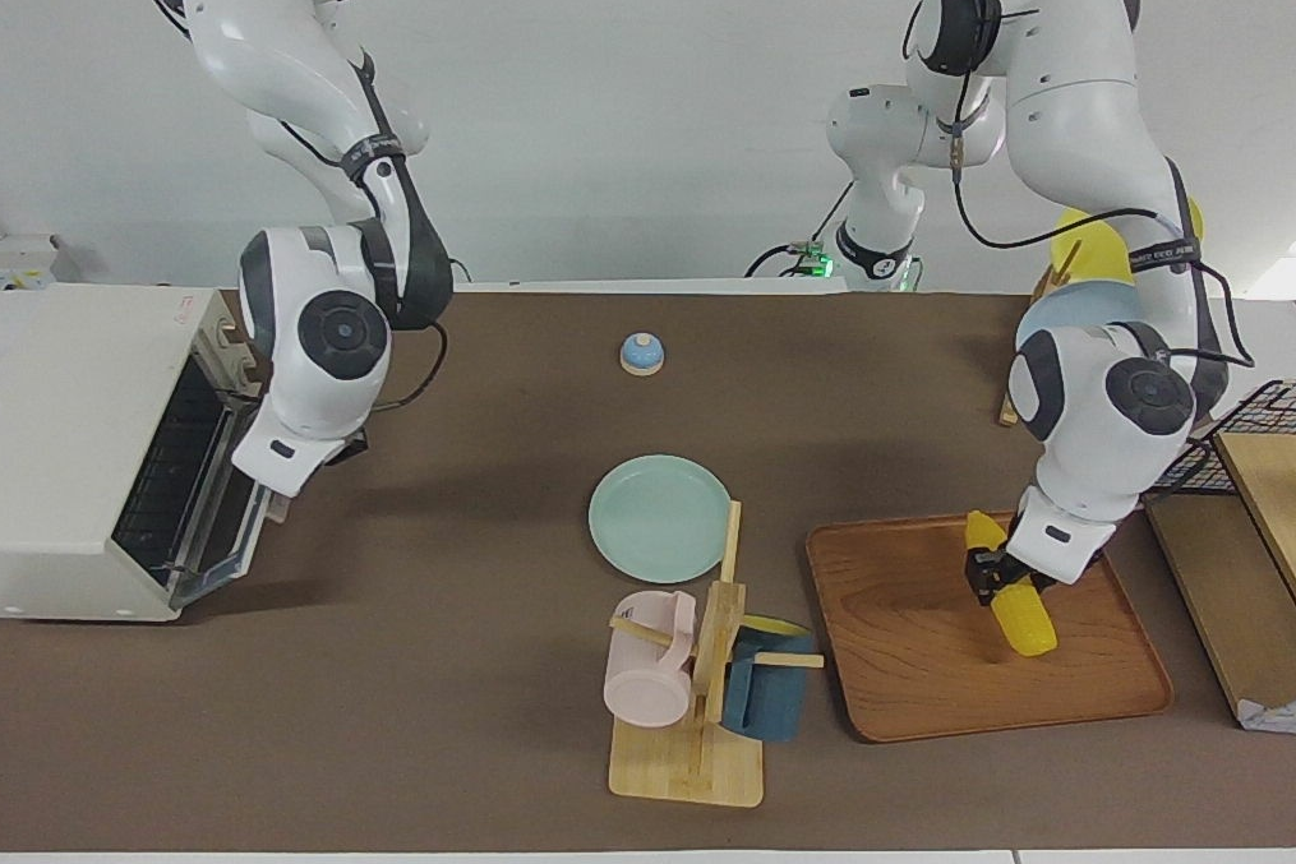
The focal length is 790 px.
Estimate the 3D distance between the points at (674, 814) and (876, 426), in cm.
58.6
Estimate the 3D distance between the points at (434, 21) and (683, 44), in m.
0.480
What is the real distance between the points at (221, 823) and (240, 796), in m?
0.028
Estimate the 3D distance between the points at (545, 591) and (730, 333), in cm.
50.4
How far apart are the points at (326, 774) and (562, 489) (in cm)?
42.4
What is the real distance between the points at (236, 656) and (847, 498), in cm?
76.8
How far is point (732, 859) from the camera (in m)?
0.780
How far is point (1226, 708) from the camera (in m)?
0.881
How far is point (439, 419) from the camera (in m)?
1.101
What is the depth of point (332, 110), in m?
0.709
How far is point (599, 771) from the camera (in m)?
0.830
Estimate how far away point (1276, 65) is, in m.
1.629
